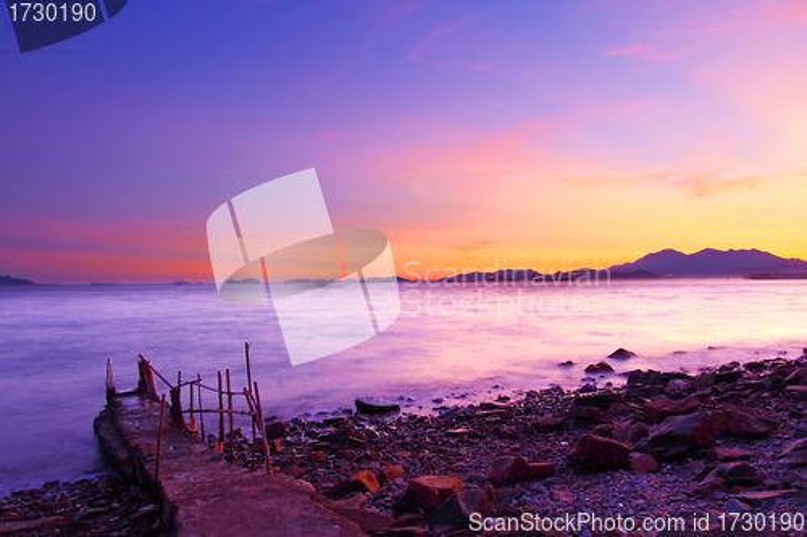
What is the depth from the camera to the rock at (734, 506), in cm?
488.7
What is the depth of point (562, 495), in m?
6.016
